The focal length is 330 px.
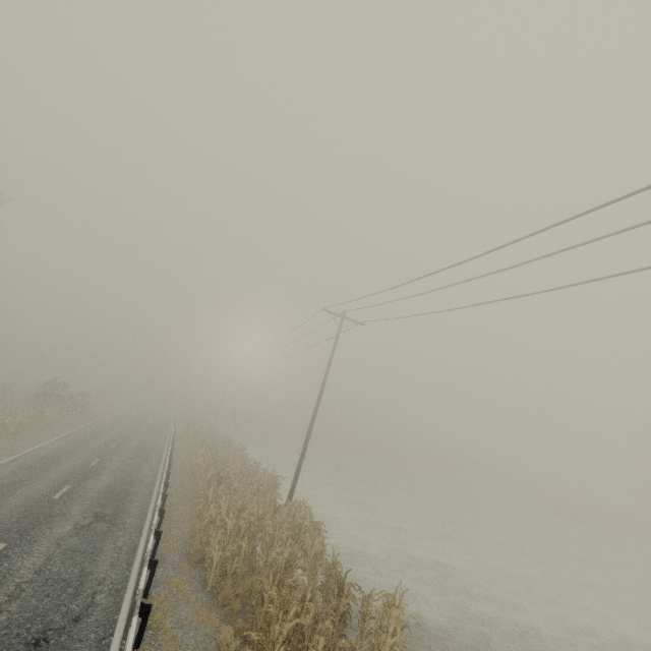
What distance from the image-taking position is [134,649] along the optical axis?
7.02m

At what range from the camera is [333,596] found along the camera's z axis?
9.17m

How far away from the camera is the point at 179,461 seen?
25.2m

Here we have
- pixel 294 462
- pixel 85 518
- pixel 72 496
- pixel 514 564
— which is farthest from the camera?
pixel 294 462

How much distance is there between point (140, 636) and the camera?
7098mm

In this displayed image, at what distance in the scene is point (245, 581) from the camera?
9867 mm

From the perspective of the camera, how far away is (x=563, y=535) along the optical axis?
3297 cm

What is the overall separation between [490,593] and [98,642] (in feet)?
53.1

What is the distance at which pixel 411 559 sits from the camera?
17156mm

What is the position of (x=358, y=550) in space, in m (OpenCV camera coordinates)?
(1.69, 11.53, 16.66)

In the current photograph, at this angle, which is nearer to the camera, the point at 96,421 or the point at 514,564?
the point at 514,564

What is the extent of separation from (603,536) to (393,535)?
1302 inches

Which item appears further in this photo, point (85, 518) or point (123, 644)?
point (85, 518)

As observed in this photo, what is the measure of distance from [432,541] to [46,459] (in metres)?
23.8

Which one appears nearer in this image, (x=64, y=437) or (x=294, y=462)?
(x=64, y=437)

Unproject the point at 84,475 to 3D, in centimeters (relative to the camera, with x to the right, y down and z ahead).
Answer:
(-1222, 762, 1653)

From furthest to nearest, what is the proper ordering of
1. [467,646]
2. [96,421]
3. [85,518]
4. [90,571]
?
[96,421] → [85,518] → [467,646] → [90,571]
